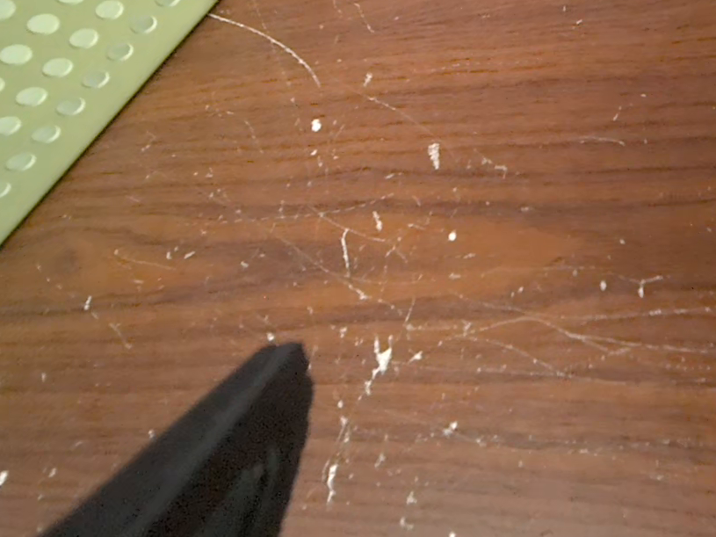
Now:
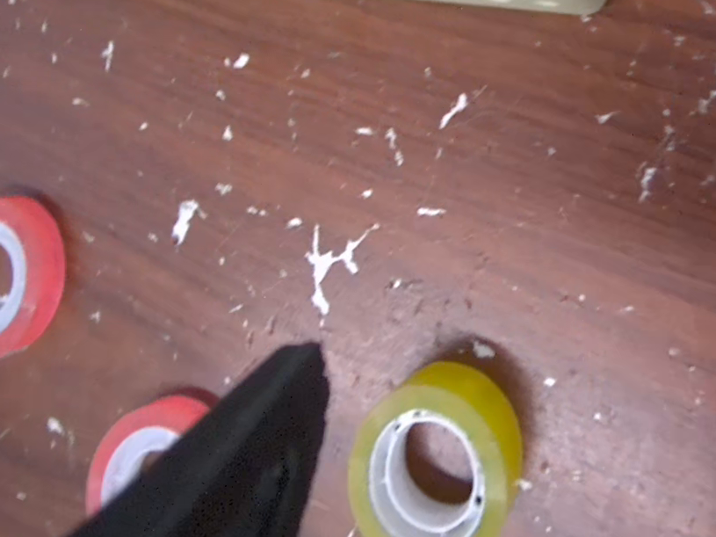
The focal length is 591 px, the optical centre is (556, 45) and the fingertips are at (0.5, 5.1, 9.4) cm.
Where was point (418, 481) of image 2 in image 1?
out of view
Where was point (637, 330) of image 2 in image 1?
out of view
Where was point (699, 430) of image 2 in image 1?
out of view
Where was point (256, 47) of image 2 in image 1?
[13, 462]
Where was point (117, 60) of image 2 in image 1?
out of view
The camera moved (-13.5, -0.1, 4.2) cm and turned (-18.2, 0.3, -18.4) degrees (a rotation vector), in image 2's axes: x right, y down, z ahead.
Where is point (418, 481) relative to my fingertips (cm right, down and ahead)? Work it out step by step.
Same point in image 1: out of view, so can't triangulate
Depth by eye ≈ 18.7 cm
Right of the camera ≈ -4.4 cm
Down from the camera ≈ 12.9 cm
Offset = (right, down, depth) - fingertips = (-4.4, 12.9, 18.7) - (0.5, 5.1, 9.4) = (-4.9, 7.8, 9.3) cm
Between the fingers? no
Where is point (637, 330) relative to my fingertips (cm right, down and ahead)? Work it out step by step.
Same point in image 1: out of view, so can't triangulate
Depth by eye ≈ 18.1 cm
Right of the camera ≈ 2.5 cm
Down from the camera ≈ 8.1 cm
Offset = (right, down, depth) - fingertips = (2.5, 8.1, 18.1) - (0.5, 5.1, 9.4) = (2.0, 3.0, 8.7) cm
Between the fingers? no
